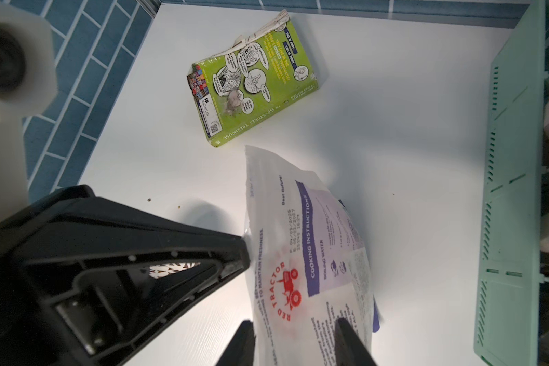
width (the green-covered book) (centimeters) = 13
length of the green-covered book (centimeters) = 19
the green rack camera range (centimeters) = 23
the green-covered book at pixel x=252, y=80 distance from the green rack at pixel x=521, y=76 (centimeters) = 32
